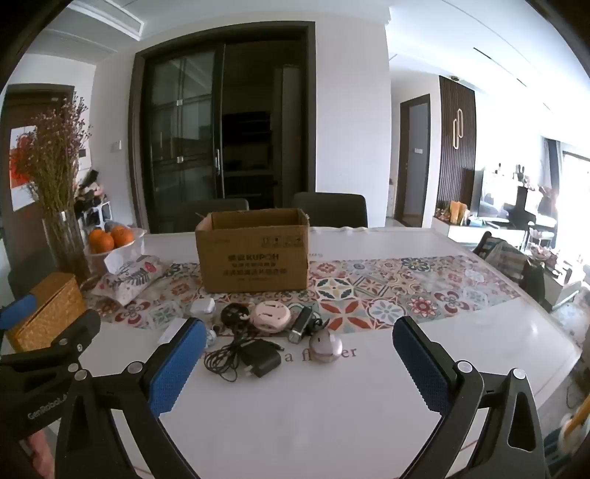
If I'm looking through this camera, how far away is point x=221, y=107? Tell me briefly. Answer: It's 4.7 feet away.
Which of these is closer to the viewer: point x=443, y=329 or point x=301, y=386? Tell me briefly. Answer: The closer one is point x=301, y=386.
At what distance from the camera does point x=475, y=227 appear? Tell me briefly. Answer: About 7.3 feet.
Length of the straight line joining point x=124, y=313 and point x=436, y=173? Tell me briefly. Answer: roughly 10.6 feet
Point x=221, y=107 to point x=301, y=386, how far? Tell me briefly. Answer: ~6.1 feet
In terms of distance from the camera, by what margin does point x=403, y=145 exceed point x=436, y=173? Tell me briefly. Answer: Point x=403, y=145 sits 2.7 feet further back.
Tell me the distance between point x=475, y=227 and point x=443, y=329. Tell me briefly. Answer: 9.0 feet
